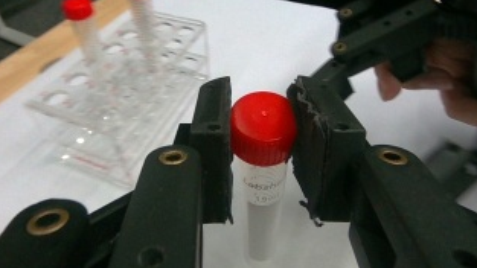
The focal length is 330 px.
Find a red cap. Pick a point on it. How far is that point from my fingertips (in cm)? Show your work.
Where the fingertips would meet: pixel (259, 116), depth ≈ 11.4 cm
Red cap: pixel (264, 124), depth ≈ 8.1 cm
Forward = object depth - fingertip depth = 8.1 - 11.4 = -3.3 cm
Right of the fingertips ≈ -0.2 cm
Down from the fingertips ≈ 0.0 cm
Straight-line distance = √(forward² + right² + down²) = √((-3.3)² + (-0.2)² + 0.0²) = 3.3 cm
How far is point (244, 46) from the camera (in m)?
0.422
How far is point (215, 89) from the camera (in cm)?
9.3
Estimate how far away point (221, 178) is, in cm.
7.6
